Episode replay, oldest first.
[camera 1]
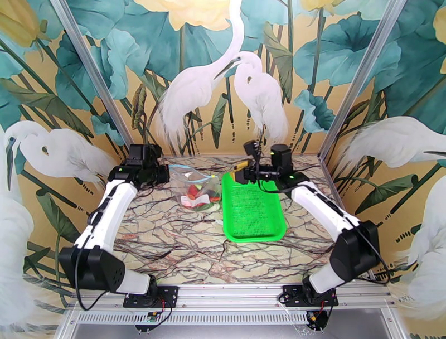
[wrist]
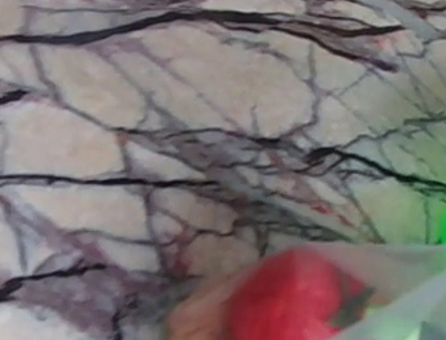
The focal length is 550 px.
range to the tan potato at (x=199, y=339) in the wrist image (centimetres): 32.7
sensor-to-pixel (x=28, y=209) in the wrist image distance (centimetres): 32.7
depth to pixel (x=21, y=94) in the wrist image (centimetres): 34.7
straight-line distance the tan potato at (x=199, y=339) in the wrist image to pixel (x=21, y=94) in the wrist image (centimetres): 19.9
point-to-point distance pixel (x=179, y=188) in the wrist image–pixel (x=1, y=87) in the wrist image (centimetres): 13.9
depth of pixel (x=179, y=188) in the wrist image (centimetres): 35.7
